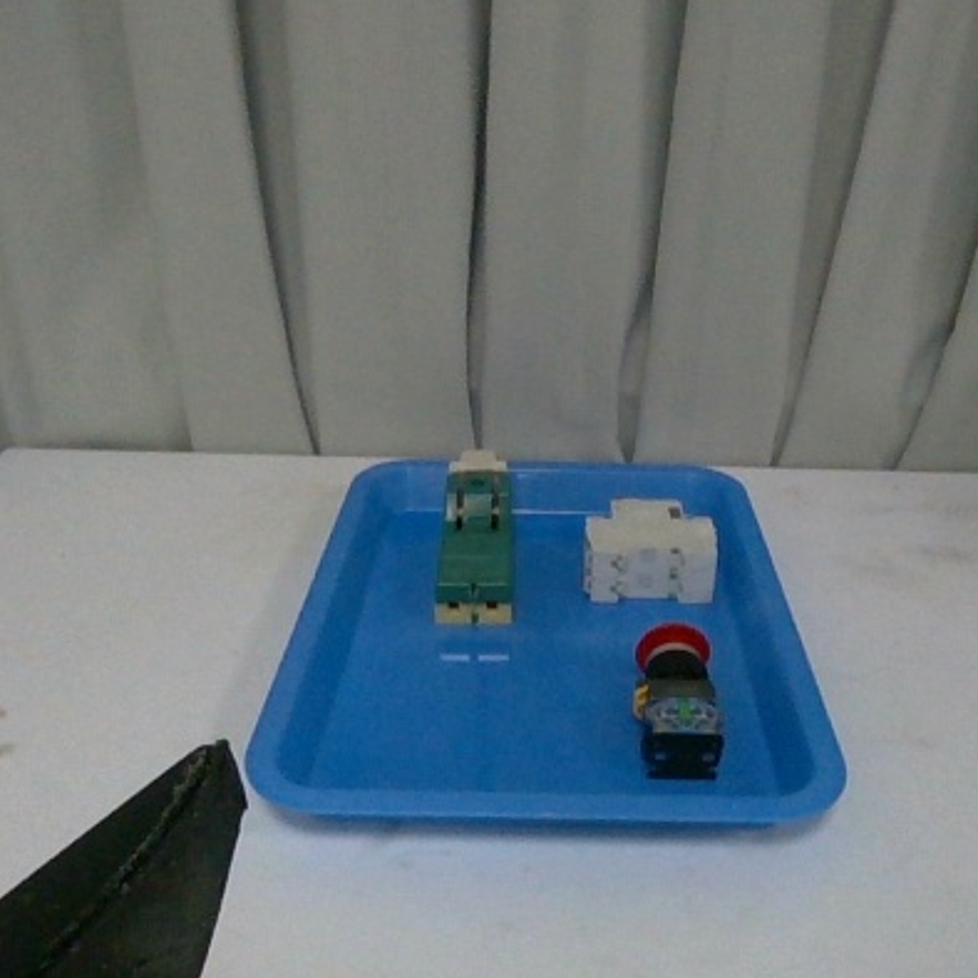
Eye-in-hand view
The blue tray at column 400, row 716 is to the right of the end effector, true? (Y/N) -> N
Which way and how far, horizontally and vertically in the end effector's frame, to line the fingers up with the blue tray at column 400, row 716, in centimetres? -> left 7.7 cm; down 25.8 cm
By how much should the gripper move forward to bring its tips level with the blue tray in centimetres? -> 31.7 cm
